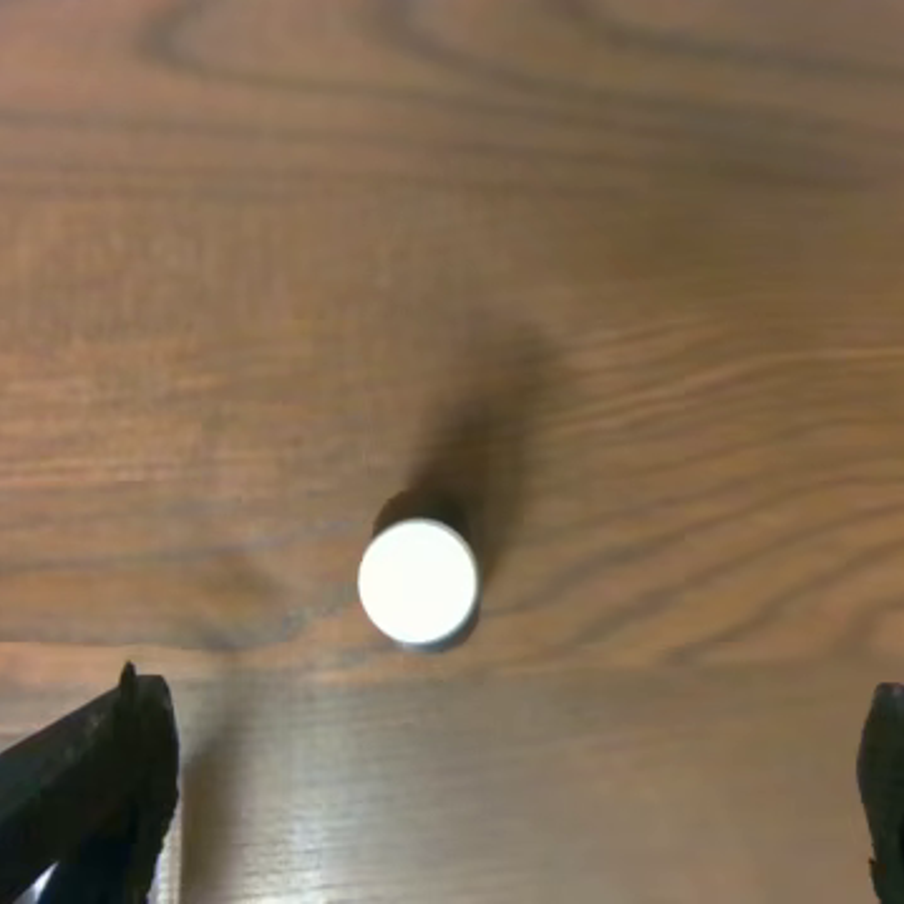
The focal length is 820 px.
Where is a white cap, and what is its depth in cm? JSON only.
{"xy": [419, 565], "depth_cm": 20.9}
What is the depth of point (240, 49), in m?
0.332
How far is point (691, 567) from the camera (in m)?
0.321
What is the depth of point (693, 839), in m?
0.311
